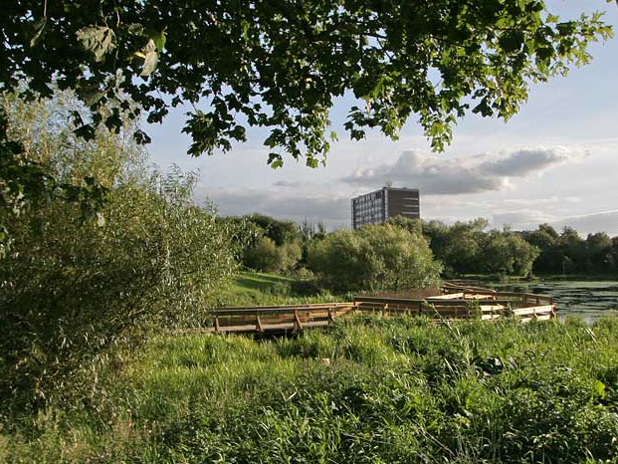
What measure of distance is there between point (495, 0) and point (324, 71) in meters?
2.14

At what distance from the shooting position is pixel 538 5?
353 cm

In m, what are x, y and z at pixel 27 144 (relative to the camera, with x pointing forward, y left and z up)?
(7.69, 3.89, 1.19)

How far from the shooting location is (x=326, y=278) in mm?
39448

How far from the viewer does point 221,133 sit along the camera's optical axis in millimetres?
5948

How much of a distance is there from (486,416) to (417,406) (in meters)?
0.68

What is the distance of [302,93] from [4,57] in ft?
8.59

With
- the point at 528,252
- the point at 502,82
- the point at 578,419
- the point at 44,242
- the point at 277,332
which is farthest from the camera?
the point at 528,252

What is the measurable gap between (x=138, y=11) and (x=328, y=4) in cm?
181

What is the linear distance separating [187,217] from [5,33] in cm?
417

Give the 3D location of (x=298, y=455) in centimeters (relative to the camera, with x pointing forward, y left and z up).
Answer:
(423, 8, -189)

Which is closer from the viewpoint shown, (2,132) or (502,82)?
(2,132)

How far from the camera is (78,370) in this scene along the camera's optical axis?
24.5ft

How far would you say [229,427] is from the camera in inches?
194

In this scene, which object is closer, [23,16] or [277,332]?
[23,16]

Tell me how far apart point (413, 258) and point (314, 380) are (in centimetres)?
3140

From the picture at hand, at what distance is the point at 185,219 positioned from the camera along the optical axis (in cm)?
817

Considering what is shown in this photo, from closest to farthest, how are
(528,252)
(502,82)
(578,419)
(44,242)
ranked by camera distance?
(578,419) < (502,82) < (44,242) < (528,252)

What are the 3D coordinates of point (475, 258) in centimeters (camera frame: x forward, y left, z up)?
(7204, -2424, -389)

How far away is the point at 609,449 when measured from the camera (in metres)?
4.04

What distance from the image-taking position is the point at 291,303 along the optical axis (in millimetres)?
25137

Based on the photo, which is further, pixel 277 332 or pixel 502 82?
pixel 277 332

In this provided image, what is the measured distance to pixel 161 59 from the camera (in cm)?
513
